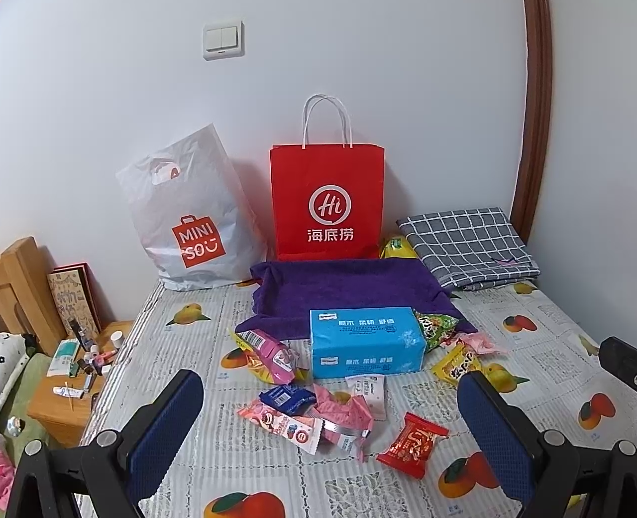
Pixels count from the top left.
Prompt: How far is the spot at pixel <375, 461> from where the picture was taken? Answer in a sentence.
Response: The spot at pixel <375, 461> is at a depth of 27.3 centimeters.

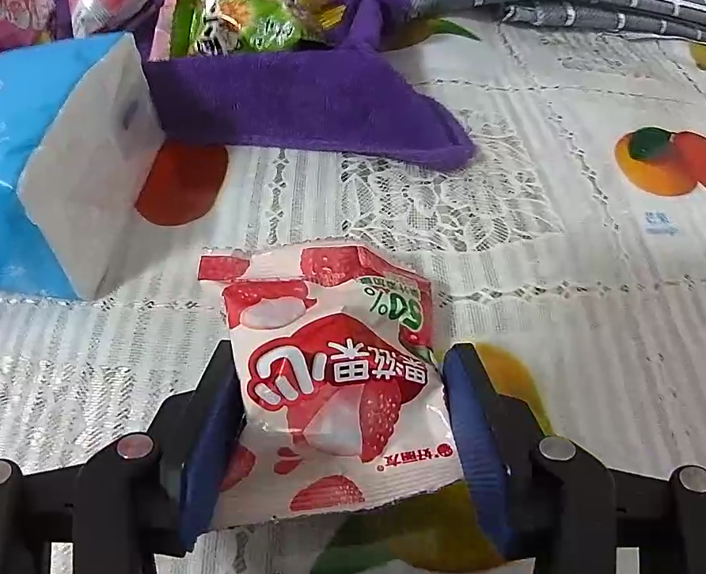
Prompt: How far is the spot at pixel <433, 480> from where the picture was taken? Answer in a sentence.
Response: The spot at pixel <433, 480> is at a depth of 10.1 centimeters.

